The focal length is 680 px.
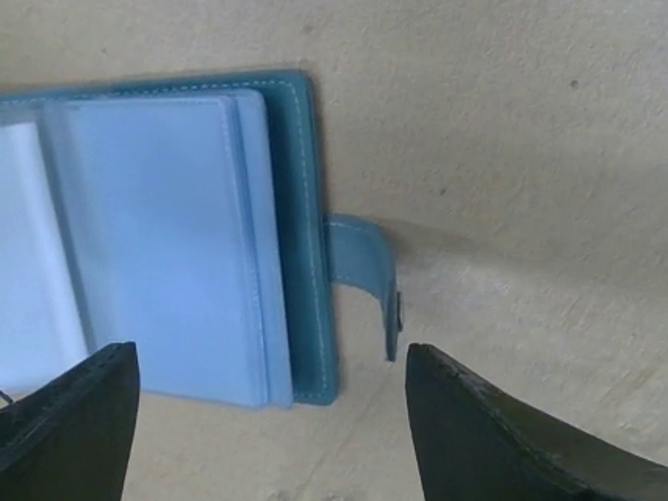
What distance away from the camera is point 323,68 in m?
0.182

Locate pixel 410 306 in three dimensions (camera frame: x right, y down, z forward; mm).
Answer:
(22, 16, 202)

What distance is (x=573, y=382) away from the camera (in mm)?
201

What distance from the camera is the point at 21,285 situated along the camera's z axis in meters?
0.214

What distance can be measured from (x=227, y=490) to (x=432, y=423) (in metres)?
0.146

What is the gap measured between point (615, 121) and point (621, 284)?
4.4cm

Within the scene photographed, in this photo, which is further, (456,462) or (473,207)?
(473,207)

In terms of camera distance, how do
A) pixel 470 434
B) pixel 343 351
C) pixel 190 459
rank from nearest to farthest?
pixel 470 434 → pixel 343 351 → pixel 190 459

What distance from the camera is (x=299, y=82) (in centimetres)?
17.9

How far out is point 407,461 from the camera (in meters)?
0.223

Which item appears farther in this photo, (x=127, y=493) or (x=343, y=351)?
(x=127, y=493)

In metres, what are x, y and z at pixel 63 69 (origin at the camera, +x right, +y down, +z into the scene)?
(-0.081, -0.054, 0.196)

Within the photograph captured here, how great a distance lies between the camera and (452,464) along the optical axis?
10.9 cm

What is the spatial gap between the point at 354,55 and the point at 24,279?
0.416ft

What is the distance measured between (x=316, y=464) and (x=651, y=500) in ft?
0.575

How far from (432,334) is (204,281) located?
0.227 feet

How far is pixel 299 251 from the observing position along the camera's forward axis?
0.645 feet

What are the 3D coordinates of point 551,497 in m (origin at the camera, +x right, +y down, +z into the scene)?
(0.022, 0.025, 0.072)

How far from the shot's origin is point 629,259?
0.606ft

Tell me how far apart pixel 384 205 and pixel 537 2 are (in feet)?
0.210

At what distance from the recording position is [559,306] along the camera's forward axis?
0.634ft

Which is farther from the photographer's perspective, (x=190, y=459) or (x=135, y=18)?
(x=190, y=459)

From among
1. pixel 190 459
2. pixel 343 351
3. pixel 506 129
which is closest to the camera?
pixel 506 129
